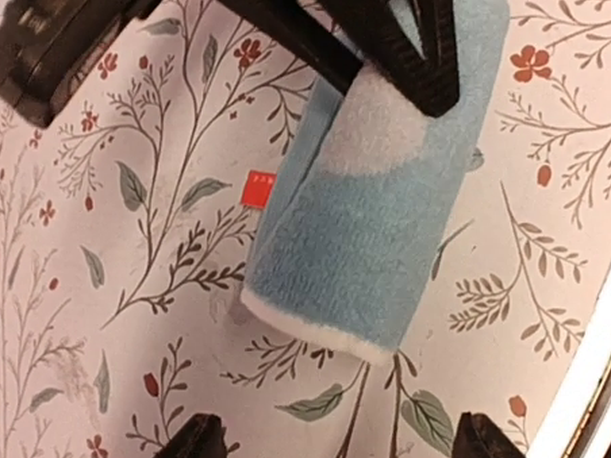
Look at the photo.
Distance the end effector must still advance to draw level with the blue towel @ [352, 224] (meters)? Approx. 0.048m
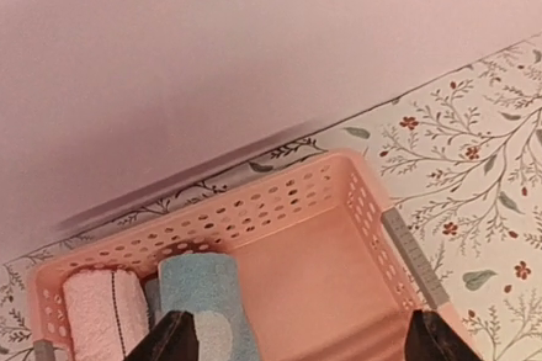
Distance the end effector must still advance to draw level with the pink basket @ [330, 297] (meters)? Approx. 0.174m
